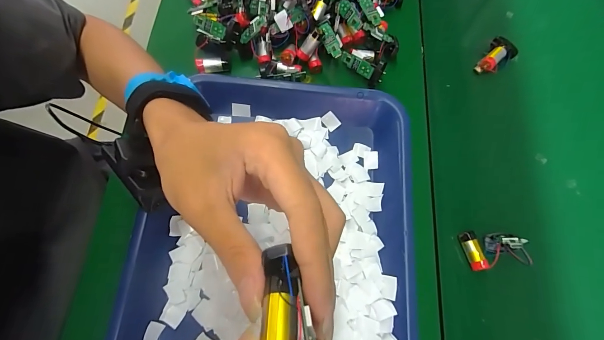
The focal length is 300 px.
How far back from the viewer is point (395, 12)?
0.411 metres

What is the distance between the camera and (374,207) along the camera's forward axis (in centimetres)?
30.9

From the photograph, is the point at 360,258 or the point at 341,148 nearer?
the point at 360,258

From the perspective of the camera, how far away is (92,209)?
1.078ft

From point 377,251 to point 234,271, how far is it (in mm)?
191

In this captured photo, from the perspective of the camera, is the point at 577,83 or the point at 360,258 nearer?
the point at 360,258

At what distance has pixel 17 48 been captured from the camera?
8.85 inches

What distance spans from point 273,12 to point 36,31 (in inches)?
8.57

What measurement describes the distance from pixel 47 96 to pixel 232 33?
190mm

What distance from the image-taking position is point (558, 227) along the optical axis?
0.337 meters

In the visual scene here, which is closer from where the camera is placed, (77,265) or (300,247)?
(300,247)

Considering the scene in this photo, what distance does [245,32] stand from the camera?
355 mm

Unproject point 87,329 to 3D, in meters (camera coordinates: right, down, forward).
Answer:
(-0.209, 0.156, 0.296)

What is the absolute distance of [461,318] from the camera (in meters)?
0.299

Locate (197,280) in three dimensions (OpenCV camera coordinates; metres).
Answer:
(-0.098, 0.103, 0.283)

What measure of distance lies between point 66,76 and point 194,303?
233 millimetres

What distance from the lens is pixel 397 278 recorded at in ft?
0.888

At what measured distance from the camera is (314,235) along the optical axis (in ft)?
0.426

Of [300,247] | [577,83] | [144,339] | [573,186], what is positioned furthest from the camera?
[577,83]

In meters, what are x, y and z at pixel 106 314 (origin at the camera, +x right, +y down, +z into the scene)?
(-0.198, 0.146, 0.307)

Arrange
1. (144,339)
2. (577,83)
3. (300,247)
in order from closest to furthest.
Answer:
(300,247), (144,339), (577,83)

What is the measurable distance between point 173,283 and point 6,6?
0.250 meters

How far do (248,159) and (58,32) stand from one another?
0.239 m
